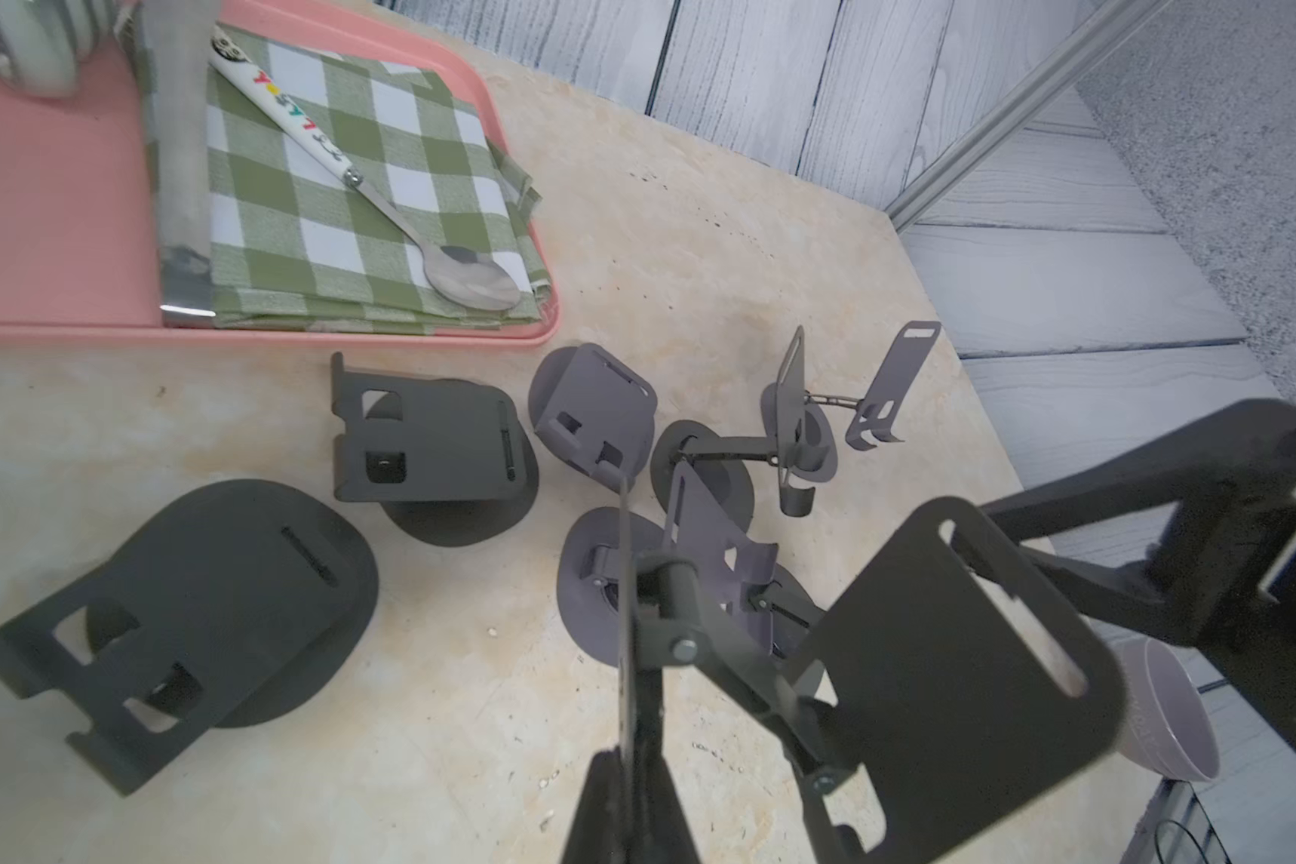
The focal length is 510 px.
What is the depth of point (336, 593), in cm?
19.0
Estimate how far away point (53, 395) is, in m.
0.179
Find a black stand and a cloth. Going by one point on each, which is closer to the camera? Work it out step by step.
Black stand: pixel (230, 601), depth ≈ 17.2 cm
Cloth: pixel (316, 265), depth ≈ 23.0 cm
Compare the depths: 17.2 < 23.0
Closer to the camera: black stand
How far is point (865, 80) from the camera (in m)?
0.549
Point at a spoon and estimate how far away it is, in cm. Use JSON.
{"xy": [471, 281], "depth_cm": 27.0}
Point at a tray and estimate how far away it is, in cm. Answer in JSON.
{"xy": [14, 250], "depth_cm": 18.7}
